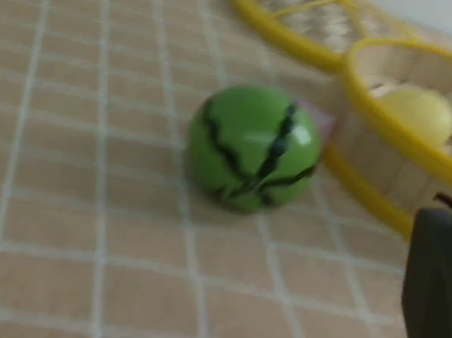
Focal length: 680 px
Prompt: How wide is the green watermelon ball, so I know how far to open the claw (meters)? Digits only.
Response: 0.075

